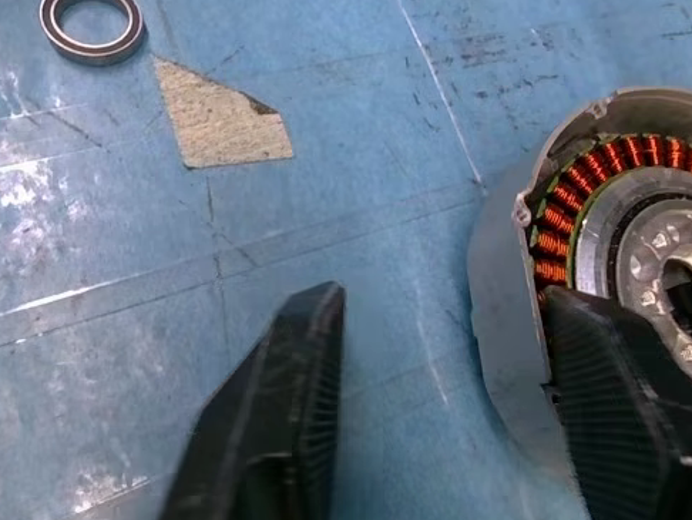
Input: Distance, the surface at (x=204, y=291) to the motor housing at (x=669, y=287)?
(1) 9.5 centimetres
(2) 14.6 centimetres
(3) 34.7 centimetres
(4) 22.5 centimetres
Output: (1)
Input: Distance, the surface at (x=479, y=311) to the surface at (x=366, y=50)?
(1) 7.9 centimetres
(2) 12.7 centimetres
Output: (1)
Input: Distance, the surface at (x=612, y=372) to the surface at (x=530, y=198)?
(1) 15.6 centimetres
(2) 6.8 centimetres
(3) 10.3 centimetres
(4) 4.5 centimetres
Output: (4)
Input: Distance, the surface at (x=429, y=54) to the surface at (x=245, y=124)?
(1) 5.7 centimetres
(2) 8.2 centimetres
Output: (1)
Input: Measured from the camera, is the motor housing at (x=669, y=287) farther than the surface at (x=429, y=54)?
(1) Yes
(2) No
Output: (2)
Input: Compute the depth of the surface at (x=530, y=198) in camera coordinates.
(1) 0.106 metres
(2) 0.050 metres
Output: (1)
